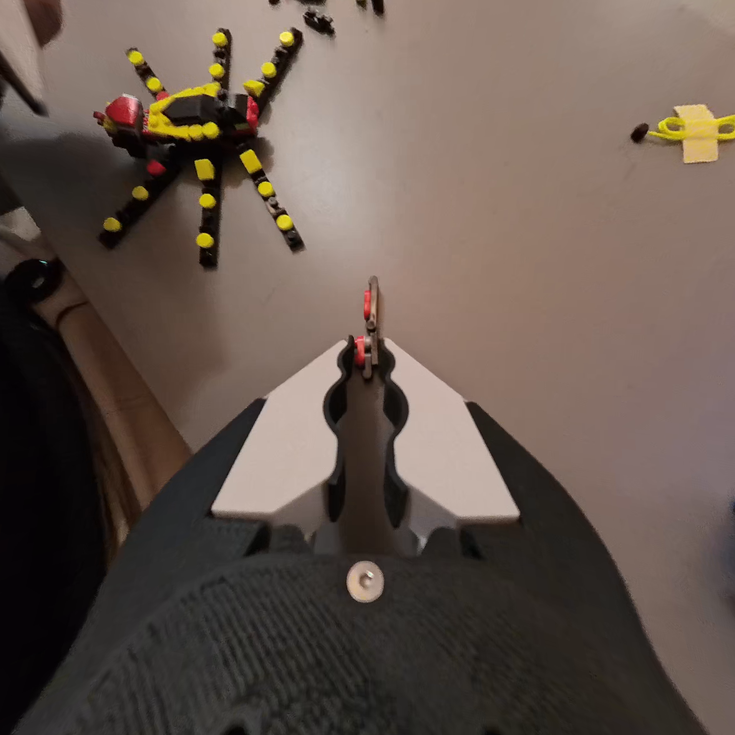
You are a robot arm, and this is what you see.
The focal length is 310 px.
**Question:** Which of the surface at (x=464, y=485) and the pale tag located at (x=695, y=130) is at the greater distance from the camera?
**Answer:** Looks like the pale tag located at (x=695, y=130).

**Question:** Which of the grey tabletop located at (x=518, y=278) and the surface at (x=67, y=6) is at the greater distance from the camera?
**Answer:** Looks like the surface at (x=67, y=6).

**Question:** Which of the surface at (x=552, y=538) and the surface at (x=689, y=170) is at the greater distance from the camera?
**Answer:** Looks like the surface at (x=689, y=170).

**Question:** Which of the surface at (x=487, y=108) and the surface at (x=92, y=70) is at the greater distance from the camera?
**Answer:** Looks like the surface at (x=92, y=70).

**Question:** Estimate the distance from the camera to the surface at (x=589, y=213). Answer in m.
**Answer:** The camera is 0.162 m from the surface at (x=589, y=213).

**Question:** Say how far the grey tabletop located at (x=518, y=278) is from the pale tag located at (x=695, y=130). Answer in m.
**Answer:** roughly 0.120 m

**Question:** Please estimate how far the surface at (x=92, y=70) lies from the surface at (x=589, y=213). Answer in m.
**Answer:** roughly 0.323 m

